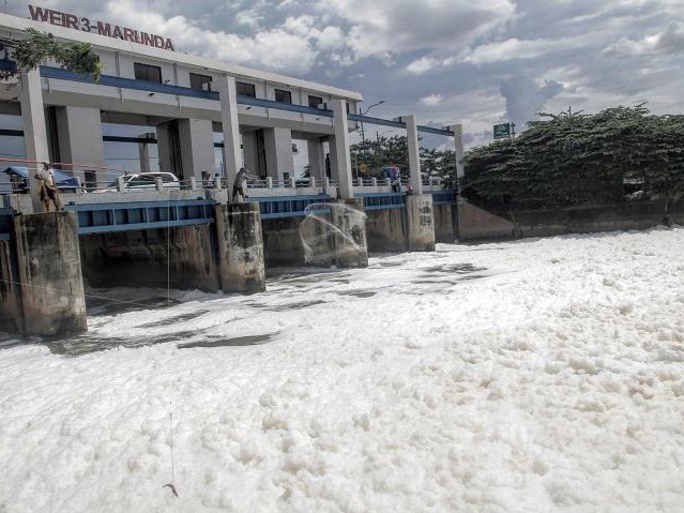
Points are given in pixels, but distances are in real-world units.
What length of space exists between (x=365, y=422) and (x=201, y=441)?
263 centimetres

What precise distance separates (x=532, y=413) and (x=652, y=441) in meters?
1.66

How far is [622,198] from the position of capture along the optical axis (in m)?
42.4

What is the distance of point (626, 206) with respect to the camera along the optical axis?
1652 inches

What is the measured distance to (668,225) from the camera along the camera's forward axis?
39875 mm

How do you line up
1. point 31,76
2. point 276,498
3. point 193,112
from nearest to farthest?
point 276,498 → point 31,76 → point 193,112

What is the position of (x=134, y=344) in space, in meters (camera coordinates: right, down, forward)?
(-6.50, 2.75, 16.56)

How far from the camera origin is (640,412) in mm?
8102

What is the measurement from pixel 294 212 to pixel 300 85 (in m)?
18.9

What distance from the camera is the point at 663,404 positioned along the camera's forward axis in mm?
8291

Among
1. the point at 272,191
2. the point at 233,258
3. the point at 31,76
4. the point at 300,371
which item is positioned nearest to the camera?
the point at 300,371

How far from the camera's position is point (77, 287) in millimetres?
18749

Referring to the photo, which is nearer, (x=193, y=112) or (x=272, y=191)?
(x=272, y=191)

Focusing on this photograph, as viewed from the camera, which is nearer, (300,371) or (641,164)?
(300,371)

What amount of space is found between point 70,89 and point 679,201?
4208 centimetres

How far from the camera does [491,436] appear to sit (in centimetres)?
780

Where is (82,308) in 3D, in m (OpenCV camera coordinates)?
(-9.31, 1.88, 19.02)

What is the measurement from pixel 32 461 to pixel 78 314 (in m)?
11.5

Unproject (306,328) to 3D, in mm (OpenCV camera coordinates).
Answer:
(-1078, 2186, 16167)

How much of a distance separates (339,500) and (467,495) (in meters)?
1.60

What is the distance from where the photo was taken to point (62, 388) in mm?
11586

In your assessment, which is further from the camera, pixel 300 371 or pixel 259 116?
pixel 259 116

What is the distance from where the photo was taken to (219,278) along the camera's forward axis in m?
26.3
